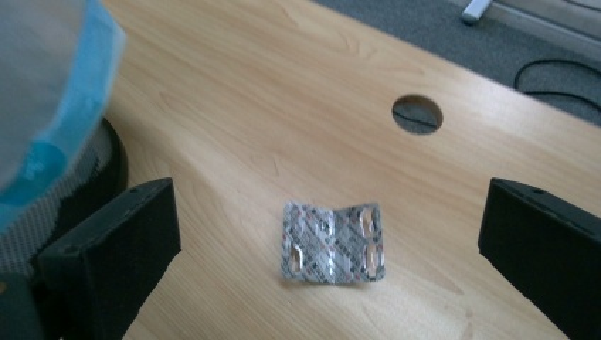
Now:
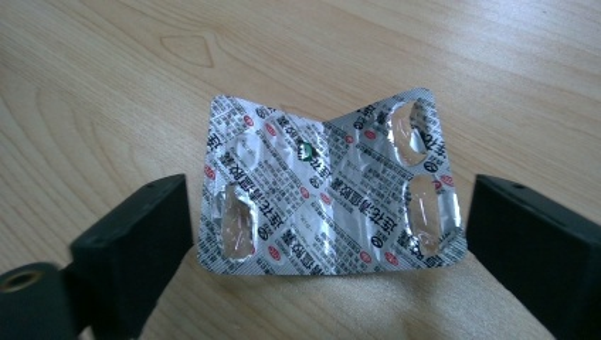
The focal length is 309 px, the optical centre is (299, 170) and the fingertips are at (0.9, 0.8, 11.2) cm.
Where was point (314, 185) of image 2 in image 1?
[326, 242]
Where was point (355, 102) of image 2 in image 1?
[348, 199]
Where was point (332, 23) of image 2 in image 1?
[340, 152]
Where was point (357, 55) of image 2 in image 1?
[352, 172]
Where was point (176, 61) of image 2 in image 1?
[260, 172]
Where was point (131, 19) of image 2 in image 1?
[236, 145]
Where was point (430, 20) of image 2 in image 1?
[394, 152]
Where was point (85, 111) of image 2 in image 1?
[216, 196]
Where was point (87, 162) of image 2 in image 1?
[219, 223]
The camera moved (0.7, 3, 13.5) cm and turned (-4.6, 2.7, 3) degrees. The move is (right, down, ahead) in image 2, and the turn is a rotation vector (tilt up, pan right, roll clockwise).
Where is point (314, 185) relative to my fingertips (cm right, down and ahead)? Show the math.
Same point in image 1: (326, 242)
Lens distortion: small
Corrected for the turn = (326, 242) rotated by (4.6, -2.7, -3) degrees = (314, 215)
Shift in y = 215 - 185 = 30 px
Pixels from centre = 215 - 170 = 45 px
Depth = (focal length * move down - pixels from centre * move ahead) / shift = (309 * 3 - 45 * 13.5) / 30 = (927 - 607.5) / 30 = 319.5 / 30 = 10.7 cm
Right of the camera = (x - centre x) * depth / focal length = (314 - 299) * 10.7 / 309 = 0.5 cm
Down from the camera = (y - centre y) * depth / focal length = (185 - 170) * 10.7 / 309 = 0.5 cm
From the fingertips = (right, down, depth) - fingertips = (0.5, 0.5, 10.7) - (0.9, 0.8, 11.2) = (-0.4, -0.3, -0.5) cm
If I closed now, would that point be between the fingertips? yes
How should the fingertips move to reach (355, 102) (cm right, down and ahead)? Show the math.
Same point in image 1: (348, 199)
Lens distortion: small
Corrected for the turn = (348, 199) rotated by (4.6, -2.7, -3) degrees = (334, 172)
Shift in y = 172 - 102 = 70 px
Pixels from centre = 172 - 170 = 2 px
Depth = (focal length * move down - pixels from centre * move ahead) / shift = (309 * 3 - 2 * 13.5) / 70 = (927 - 27) / 70 = 900 / 70 = 12.9 cm
Right of the camera = (x - centre x) * depth / focal length = (355 - 299) * 12.9 / 309 = 2.3 cm
Down from the camera = (y - centre y) * depth / focal length = (102 - 170) * 12.9 / 309 = -2.8 cm
From the fingertips = (right, down, depth) - fingertips = (2.3, -2.8, 12.9) - (0.9, 0.8, 11.2) = (1.4, -3.6, 1.7) cm
If I closed now, would that point be between the fingertips? no
